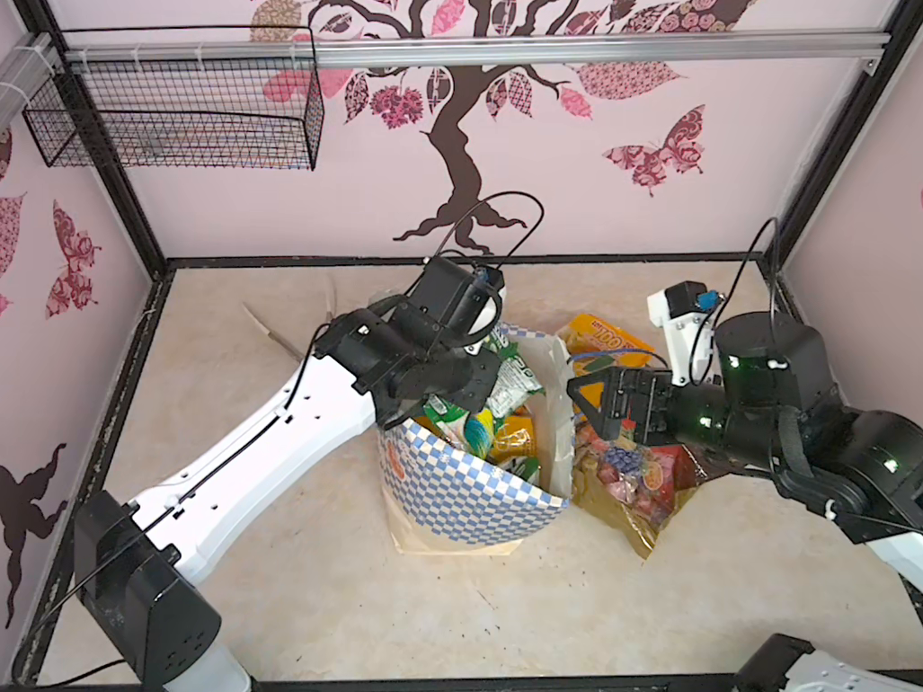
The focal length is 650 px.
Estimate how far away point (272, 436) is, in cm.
47.4
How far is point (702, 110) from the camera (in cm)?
105.8
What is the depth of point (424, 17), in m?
0.926
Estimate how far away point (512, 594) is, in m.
0.854
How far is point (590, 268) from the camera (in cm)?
122.3
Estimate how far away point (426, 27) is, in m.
0.938
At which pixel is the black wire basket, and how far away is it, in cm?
(159, 116), 124.1 cm
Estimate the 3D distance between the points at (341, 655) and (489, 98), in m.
0.830
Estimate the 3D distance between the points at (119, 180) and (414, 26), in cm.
55.7
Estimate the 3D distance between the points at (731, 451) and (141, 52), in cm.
90.9
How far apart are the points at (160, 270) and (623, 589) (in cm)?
97.8
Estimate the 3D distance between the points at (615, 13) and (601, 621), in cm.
82.9
